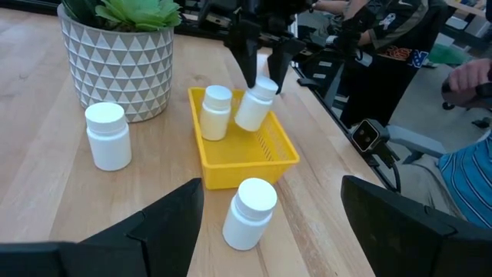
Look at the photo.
Measured end to end, the white pill bottle is approximately 7.6 cm.
The real-world width of the white pill bottle is close to 3.9 cm.
The vector from the pale triangle-patterned pot @ (x=115, y=65) to the white pill bottle @ (x=256, y=104) has a length of 17.6 cm.
The white pill bottle appears at a camera distance of 32.7 cm.
